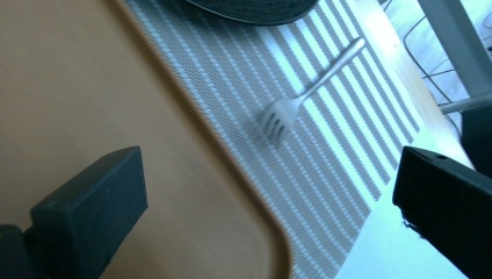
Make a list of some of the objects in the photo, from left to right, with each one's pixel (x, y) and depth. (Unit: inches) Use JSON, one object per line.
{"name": "brown tray", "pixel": [80, 83], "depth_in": 5.0}
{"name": "silver fork", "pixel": [281, 116], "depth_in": 7.4}
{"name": "striped gray placemat", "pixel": [324, 179], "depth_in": 7.8}

